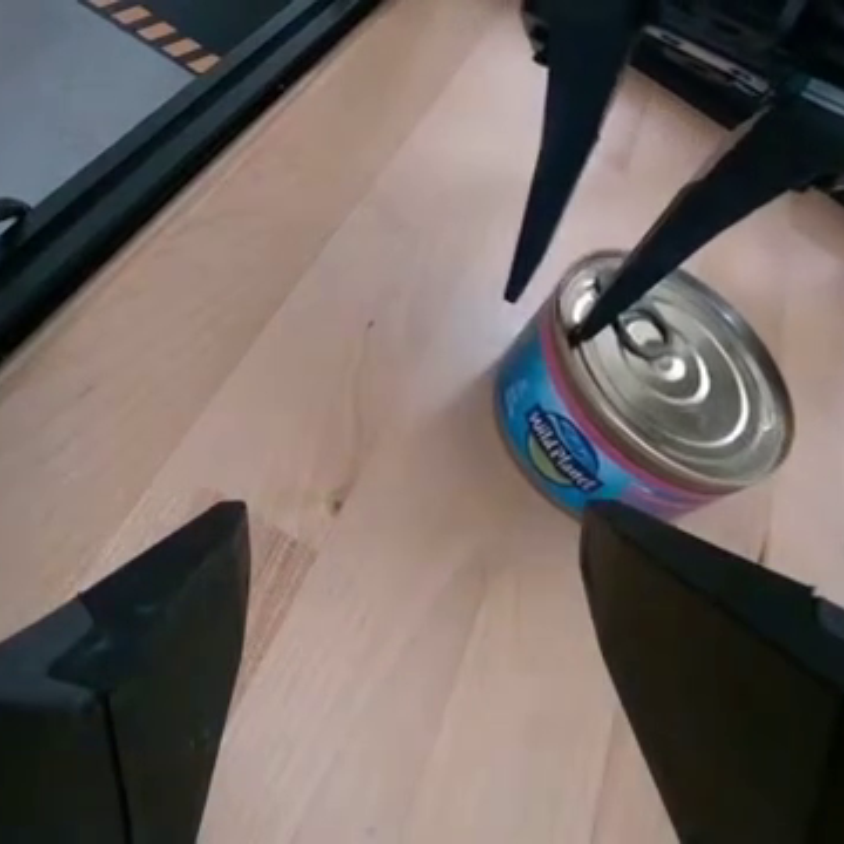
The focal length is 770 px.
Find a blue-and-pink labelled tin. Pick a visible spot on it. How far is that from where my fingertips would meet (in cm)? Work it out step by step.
Where the fingertips would meet: at (415, 549), depth ≈ 10.9 cm
Blue-and-pink labelled tin: at (645, 399), depth ≈ 21.7 cm
Ahead = object depth − fingertip depth = 21.7 − 10.9 = 10.8 cm
Right of the fingertips ≈ 7.6 cm
Down from the fingertips ≈ -2.4 cm
Distance = √(ahead² + right² + down²) = √(10.8² + 7.6² + (-2.4)²) = 13.4 cm
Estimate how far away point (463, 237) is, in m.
0.299
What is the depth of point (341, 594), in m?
0.200
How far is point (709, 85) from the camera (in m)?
0.420
